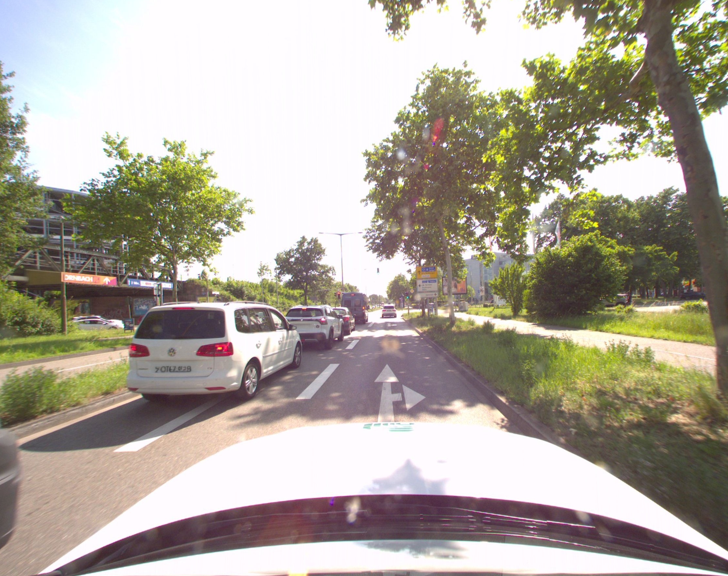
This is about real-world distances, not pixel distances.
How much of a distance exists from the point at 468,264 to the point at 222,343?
25.9 meters

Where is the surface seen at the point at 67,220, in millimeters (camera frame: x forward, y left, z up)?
(20372, 17630, 3950)

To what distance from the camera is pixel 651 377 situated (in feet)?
15.8

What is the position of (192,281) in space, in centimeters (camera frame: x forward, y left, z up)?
(5400, 2793, 95)

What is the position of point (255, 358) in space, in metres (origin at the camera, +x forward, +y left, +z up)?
(5.72, 1.90, -1.25)

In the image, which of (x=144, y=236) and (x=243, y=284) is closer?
(x=144, y=236)

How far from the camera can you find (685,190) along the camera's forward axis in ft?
10.6

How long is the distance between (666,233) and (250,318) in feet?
269

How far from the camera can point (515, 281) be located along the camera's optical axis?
1072 inches

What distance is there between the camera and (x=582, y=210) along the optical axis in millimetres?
6875

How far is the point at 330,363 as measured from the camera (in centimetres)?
831

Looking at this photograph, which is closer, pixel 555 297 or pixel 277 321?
pixel 277 321

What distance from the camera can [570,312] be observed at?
19.1 metres

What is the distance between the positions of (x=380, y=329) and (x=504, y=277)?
13.9m

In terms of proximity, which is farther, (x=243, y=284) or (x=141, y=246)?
(x=243, y=284)

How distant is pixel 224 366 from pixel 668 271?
6588 centimetres

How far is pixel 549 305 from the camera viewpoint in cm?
1891

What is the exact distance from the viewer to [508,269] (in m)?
28.2

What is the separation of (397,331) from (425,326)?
1.74 metres

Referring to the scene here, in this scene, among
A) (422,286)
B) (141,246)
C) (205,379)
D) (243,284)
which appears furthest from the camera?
(243,284)

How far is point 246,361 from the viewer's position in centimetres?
520

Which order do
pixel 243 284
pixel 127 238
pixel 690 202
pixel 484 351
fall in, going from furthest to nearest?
pixel 243 284 > pixel 127 238 > pixel 484 351 > pixel 690 202

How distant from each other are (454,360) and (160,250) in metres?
22.7
